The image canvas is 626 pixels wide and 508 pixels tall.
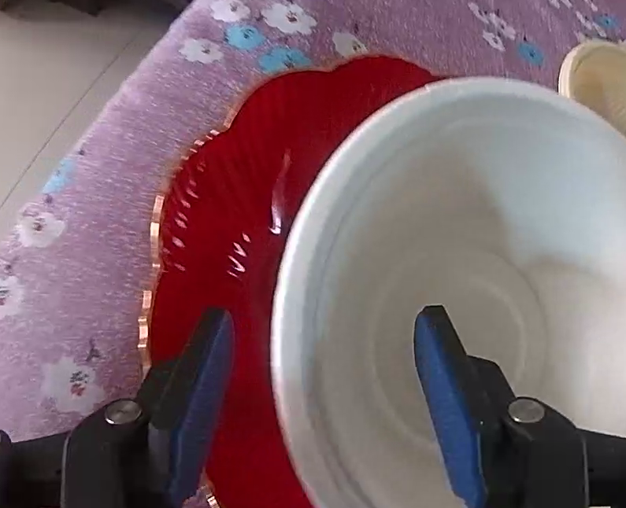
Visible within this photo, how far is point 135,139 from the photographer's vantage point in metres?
0.181

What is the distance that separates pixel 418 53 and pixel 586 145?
0.143 metres

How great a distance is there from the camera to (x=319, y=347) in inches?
4.45

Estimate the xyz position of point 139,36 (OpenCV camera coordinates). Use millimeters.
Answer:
(-458, -554, 1110)

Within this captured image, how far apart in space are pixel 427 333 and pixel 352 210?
1.45 inches

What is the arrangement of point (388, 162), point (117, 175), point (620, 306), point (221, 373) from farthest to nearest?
point (117, 175) → point (620, 306) → point (388, 162) → point (221, 373)

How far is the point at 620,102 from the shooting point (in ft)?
0.892

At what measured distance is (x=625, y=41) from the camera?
0.393 meters

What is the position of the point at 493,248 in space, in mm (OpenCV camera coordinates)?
(64, -1, 164)

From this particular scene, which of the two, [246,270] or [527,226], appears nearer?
[246,270]

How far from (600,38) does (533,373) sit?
0.378 metres

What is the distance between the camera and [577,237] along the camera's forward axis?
0.511 ft

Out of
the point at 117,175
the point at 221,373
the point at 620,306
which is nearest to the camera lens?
the point at 221,373

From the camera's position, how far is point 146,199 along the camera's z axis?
0.562 ft

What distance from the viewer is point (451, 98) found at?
0.412 ft

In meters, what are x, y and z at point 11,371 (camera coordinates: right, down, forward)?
(-0.098, 0.042, 0.133)

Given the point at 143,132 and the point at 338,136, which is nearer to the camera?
the point at 338,136

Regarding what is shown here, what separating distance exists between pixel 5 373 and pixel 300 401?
0.336 ft

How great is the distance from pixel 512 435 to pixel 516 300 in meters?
0.102

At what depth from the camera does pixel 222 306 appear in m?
0.128

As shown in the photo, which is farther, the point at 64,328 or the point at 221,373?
the point at 64,328

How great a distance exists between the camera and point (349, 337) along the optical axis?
136 mm

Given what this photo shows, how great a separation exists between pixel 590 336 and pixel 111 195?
7.30 inches
